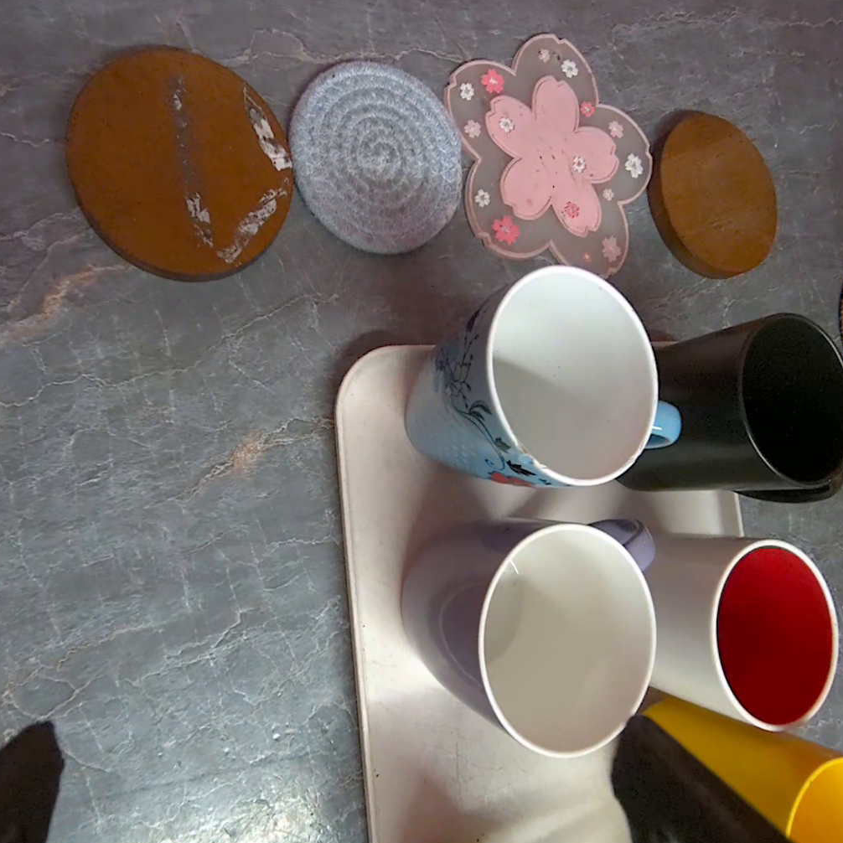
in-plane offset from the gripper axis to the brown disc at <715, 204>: 264 millimetres to the right; 41 millimetres up
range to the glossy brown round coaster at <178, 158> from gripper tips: 267 millimetres
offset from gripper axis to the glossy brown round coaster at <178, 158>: 78 millimetres to the left; 74 millimetres up
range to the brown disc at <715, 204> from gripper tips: 444 millimetres
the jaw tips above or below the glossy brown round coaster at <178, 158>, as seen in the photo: below
